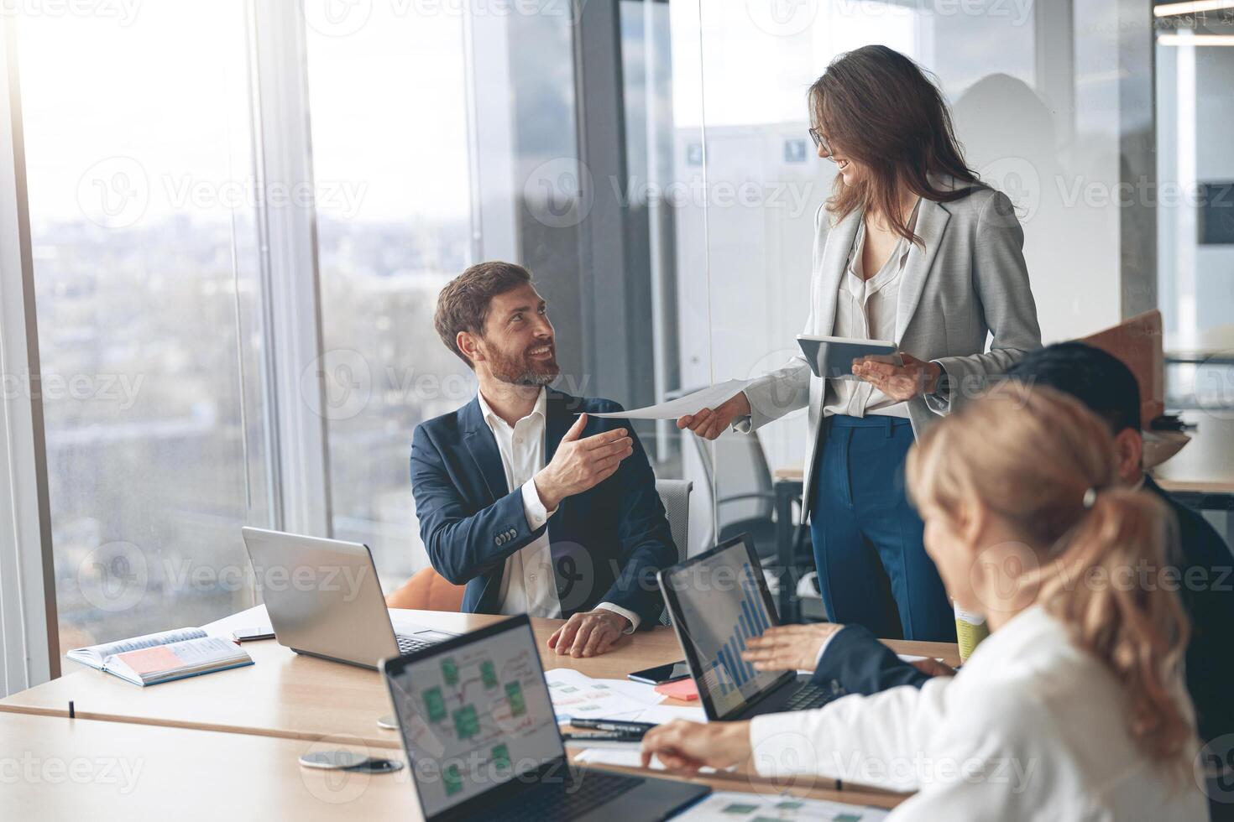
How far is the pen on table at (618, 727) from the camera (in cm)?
164.1
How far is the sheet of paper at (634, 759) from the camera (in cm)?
156.9
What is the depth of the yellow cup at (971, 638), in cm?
171.2
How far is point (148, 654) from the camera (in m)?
2.178
